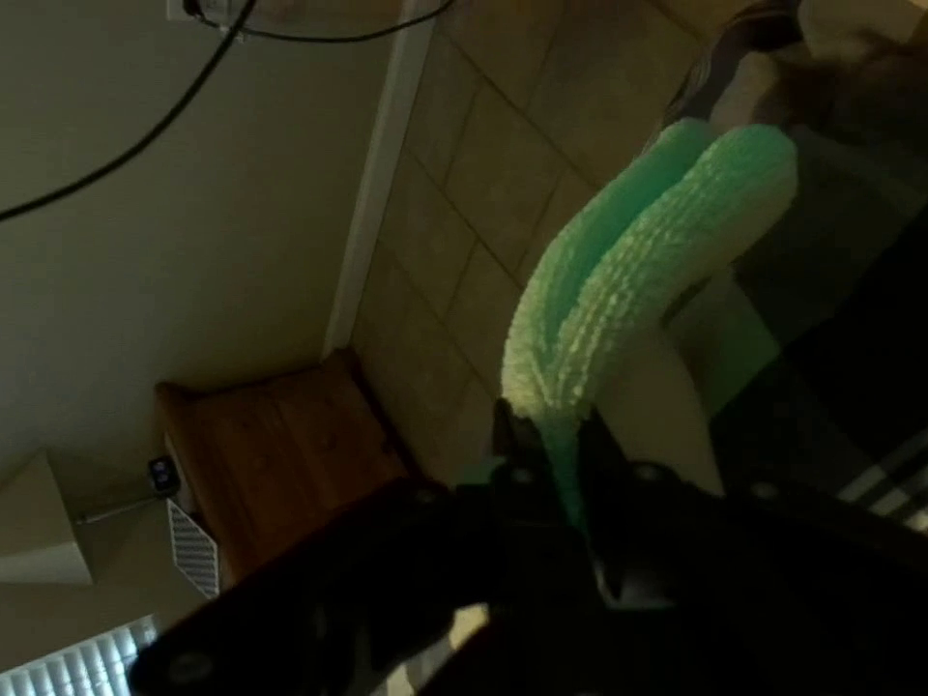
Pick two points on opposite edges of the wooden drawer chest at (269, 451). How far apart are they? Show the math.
True span: about 65.4 cm
Edges: (189, 487), (372, 406)
Apparent span = sqrt((372 - 189)^2 + (487 - 406)^2) = 200 px
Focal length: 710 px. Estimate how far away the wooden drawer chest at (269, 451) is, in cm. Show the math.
Depth = focal length * true span / apparent span = 710 * 65.4 / 200 = 232.2 cm
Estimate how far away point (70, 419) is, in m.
2.152
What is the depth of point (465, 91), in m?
1.648
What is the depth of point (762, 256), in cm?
32.3
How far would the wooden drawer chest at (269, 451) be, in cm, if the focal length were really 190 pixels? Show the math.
Depth = focal length * true span / apparent span = 190 * 65.4 / 200 = 62.1 cm
